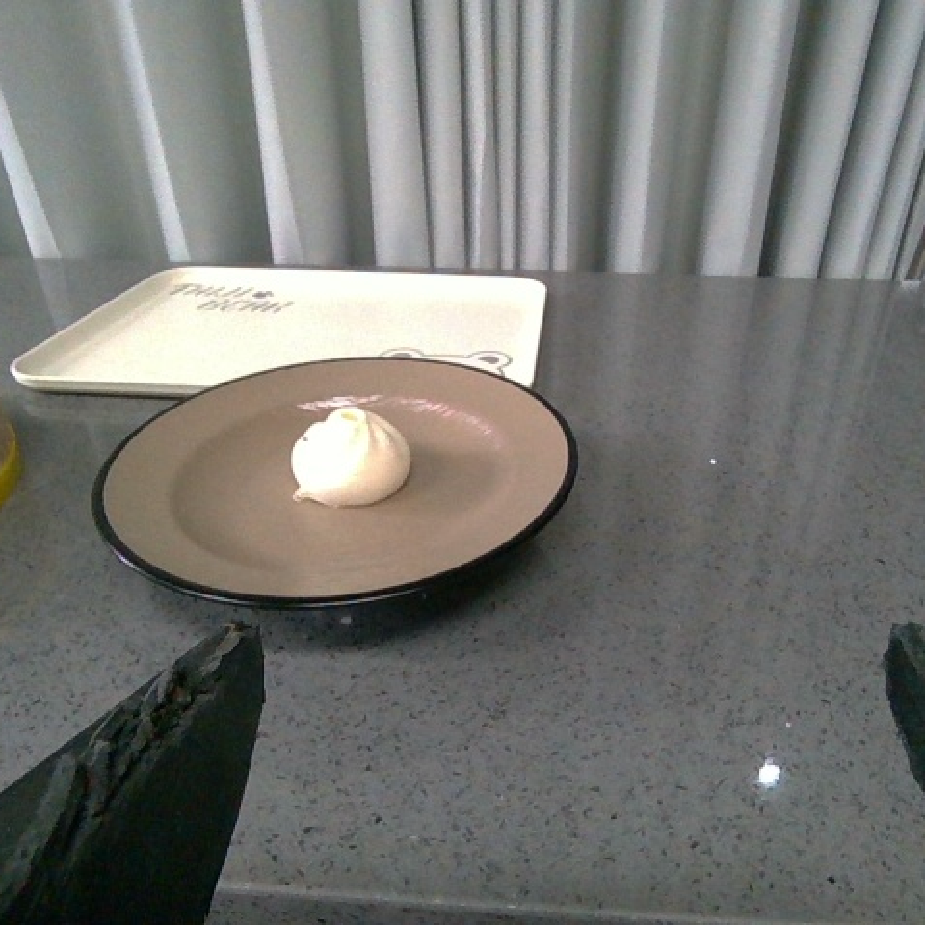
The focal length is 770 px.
range to the taupe plate at (x=193, y=505) from gripper tips: 30.2 cm
